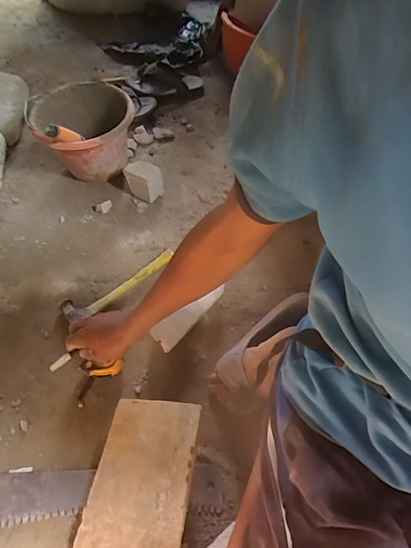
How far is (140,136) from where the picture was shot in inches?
43.13

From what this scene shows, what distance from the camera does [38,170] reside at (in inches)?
40.27

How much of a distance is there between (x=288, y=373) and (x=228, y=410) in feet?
0.87

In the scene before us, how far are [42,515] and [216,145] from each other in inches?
39.14

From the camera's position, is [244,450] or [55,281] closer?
[244,450]

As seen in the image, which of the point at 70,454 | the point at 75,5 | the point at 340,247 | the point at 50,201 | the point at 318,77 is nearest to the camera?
the point at 318,77

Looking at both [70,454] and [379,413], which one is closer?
[379,413]

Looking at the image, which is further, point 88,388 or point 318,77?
point 88,388

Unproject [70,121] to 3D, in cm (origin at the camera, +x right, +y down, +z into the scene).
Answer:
(-39.3, -44.3, 103.2)

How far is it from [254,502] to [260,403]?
0.727 feet

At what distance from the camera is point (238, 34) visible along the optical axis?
1367 mm

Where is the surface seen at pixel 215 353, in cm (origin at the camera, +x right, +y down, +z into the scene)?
(1.9, 15.8, 70.4)

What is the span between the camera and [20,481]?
55.1 cm

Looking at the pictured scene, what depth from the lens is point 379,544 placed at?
0.36 metres

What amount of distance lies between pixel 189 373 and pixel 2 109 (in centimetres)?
96.7

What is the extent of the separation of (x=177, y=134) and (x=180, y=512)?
1017mm

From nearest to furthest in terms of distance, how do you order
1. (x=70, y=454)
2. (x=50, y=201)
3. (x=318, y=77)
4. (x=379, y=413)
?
(x=318, y=77) < (x=379, y=413) < (x=70, y=454) < (x=50, y=201)

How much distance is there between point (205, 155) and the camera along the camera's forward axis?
3.515 feet

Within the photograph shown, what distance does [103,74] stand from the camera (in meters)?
1.41

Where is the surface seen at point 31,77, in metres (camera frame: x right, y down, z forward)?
(-0.653, -0.734, 1.331)

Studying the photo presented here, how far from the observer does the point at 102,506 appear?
0.51 m

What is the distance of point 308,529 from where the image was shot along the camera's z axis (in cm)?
36.0

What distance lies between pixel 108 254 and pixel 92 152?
25.3cm
